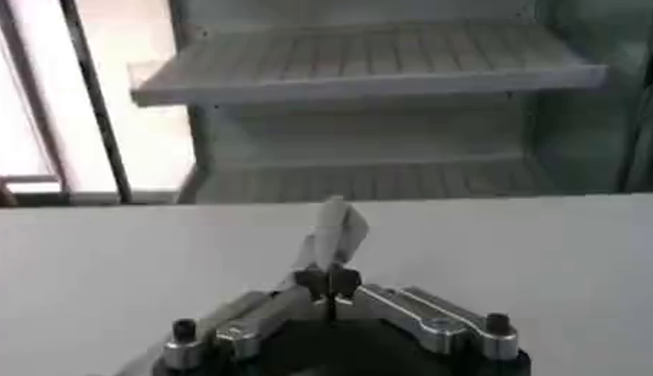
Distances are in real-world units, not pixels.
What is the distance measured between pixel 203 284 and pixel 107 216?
0.14 m

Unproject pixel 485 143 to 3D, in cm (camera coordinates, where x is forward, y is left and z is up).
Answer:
(132.1, -43.5, 12.3)

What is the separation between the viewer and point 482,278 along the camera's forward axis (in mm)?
321

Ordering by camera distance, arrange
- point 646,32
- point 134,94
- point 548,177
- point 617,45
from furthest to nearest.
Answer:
point 548,177
point 134,94
point 617,45
point 646,32

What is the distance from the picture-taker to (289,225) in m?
0.39

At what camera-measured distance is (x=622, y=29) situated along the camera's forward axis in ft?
2.76

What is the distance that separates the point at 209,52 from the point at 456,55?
0.57 meters

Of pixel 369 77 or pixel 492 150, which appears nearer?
pixel 369 77

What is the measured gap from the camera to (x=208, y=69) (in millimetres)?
1027

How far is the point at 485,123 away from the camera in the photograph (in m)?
1.29

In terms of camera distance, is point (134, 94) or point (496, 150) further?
point (496, 150)

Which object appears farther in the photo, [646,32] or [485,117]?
[485,117]

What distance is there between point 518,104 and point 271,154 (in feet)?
2.26

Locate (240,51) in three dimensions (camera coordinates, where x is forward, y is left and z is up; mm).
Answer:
(1129, 207, 327)

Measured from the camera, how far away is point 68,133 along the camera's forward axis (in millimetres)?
1730

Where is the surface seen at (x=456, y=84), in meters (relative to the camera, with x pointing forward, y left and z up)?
(0.885, -0.239, 0.192)

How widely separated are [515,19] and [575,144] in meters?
0.35

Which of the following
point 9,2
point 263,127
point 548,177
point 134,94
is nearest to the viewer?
point 134,94

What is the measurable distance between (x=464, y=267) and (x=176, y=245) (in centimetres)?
21.8

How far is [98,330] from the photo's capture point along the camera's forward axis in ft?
0.99

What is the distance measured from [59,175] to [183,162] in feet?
1.76

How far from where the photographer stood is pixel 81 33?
31.49 inches

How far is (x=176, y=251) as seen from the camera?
37.0 centimetres
